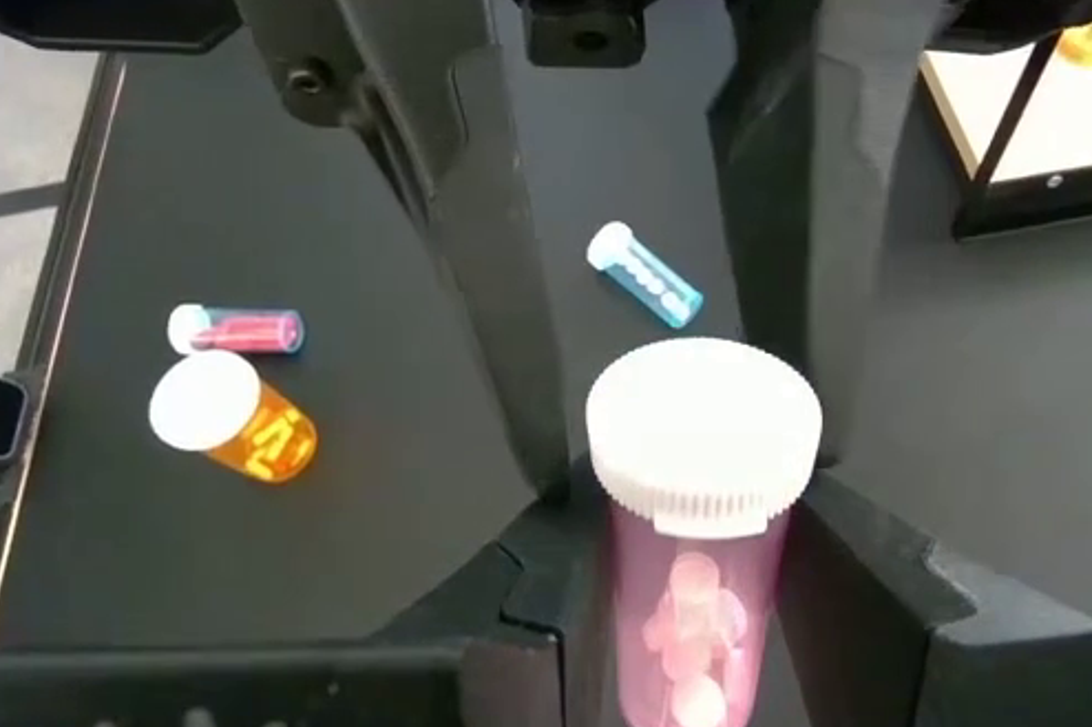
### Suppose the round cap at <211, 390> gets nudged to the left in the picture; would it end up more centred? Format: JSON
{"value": "no"}

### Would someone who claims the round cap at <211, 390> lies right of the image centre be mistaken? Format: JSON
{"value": "yes"}

